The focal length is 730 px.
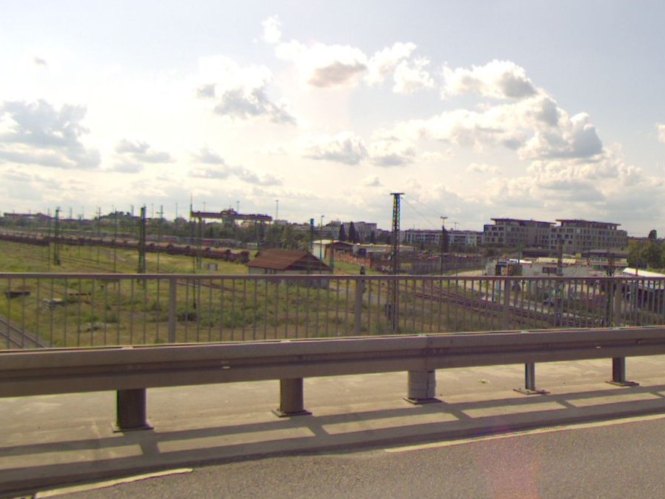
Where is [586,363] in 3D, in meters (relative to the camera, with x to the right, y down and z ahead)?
(3.26, 1.40, 9.00)

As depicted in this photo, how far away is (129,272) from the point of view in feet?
28.6

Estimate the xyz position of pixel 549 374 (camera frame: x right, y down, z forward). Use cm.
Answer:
(255, 141, 830)

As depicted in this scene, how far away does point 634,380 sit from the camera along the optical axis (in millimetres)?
8097

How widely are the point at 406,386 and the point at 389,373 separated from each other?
108 cm

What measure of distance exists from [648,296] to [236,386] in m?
7.79

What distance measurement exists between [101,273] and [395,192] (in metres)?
67.3

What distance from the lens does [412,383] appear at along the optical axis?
702cm

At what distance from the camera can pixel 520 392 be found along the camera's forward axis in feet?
23.9

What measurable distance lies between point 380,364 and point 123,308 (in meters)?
3.50

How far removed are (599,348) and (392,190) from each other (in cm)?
6782

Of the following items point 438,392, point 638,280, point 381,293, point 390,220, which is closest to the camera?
point 438,392

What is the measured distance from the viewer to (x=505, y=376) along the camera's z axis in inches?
318

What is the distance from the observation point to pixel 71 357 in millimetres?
5705

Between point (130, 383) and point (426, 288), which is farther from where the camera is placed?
point (426, 288)

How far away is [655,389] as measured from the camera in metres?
7.75

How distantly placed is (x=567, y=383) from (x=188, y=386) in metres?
3.95

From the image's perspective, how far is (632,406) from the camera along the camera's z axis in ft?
23.4

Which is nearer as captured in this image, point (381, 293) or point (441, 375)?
point (441, 375)

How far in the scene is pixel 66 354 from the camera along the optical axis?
5709 mm

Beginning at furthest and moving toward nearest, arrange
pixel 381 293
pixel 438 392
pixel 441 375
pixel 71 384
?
pixel 381 293 > pixel 441 375 > pixel 438 392 > pixel 71 384

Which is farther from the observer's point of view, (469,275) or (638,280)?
(638,280)

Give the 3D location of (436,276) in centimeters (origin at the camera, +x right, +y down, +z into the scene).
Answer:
(150, 37, 1029)
